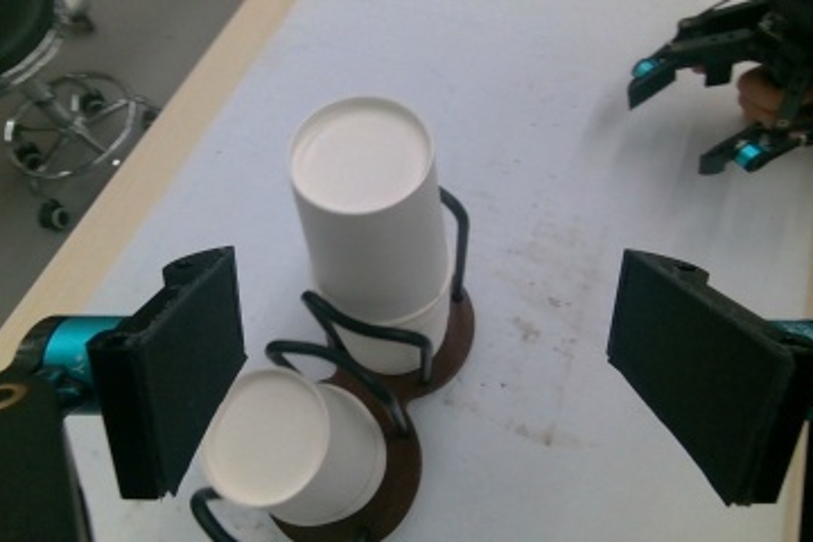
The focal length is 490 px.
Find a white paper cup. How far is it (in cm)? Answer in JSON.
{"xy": [362, 152], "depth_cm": 19.2}
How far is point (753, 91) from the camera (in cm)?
37.1
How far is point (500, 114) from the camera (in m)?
0.44
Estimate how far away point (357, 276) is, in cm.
21.0
